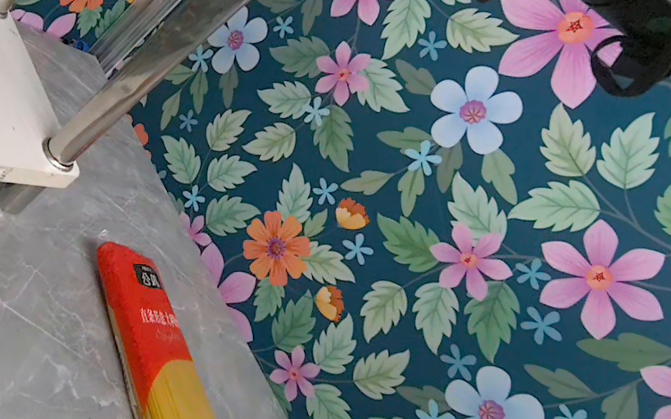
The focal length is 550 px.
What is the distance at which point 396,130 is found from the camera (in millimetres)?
684

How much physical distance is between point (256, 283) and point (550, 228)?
0.331 meters

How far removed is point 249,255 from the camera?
72.9cm

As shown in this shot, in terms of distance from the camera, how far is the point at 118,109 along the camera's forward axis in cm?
37.8

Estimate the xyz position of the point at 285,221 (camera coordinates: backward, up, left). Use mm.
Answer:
(-717, -14, 69)

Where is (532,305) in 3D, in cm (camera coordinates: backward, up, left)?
(-65.4, -8.9, -18.8)

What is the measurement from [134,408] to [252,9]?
50.8 cm

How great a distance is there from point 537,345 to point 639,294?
99 mm

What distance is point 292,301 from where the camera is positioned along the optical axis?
28.18 inches

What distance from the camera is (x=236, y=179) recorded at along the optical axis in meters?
0.733

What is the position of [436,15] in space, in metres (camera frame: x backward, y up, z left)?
(-0.670, 0.208, -0.106)

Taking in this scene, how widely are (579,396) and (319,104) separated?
38.7 cm

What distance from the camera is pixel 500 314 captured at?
2.172 feet

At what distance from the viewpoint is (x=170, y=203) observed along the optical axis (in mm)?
672

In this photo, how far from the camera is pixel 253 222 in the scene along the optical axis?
72.8cm

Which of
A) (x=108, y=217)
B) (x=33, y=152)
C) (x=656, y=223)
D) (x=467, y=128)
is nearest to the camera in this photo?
(x=33, y=152)

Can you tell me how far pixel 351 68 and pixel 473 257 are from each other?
0.244m

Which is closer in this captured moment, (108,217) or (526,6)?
(108,217)

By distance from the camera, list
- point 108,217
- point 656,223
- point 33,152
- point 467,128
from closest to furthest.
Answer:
point 33,152 < point 108,217 < point 656,223 < point 467,128

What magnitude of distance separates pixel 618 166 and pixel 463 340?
22.1 cm

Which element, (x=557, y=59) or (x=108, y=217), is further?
(x=557, y=59)

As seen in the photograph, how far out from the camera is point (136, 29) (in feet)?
2.463
